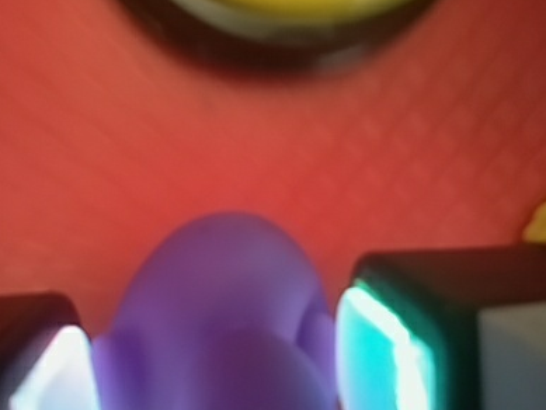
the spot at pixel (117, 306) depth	4 in.
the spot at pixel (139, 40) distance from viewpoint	4 in.
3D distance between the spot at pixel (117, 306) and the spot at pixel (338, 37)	3 in.
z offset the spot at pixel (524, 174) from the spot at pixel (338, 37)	1 in.
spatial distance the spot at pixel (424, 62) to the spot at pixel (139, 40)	3 in.
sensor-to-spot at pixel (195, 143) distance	4 in.
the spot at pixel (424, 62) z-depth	4 in.
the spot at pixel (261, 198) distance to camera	4 in.
